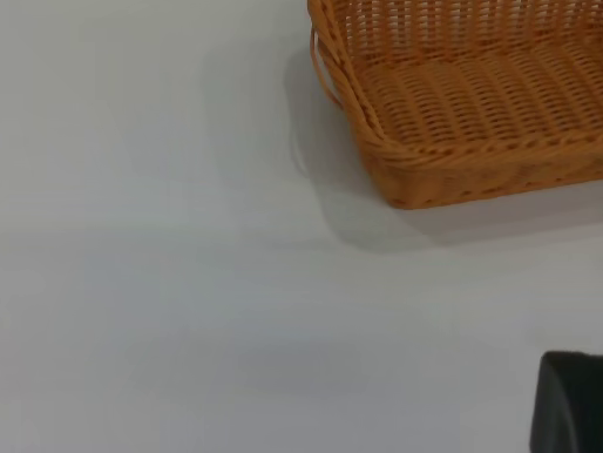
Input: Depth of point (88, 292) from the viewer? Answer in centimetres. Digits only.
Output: 43.3
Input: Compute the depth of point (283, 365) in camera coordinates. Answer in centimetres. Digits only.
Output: 41.0
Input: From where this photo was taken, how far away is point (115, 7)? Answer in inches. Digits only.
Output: 21.9
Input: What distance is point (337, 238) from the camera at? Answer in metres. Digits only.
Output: 0.457
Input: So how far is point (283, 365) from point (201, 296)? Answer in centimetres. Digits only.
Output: 6.7
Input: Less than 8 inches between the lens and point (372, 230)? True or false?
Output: false
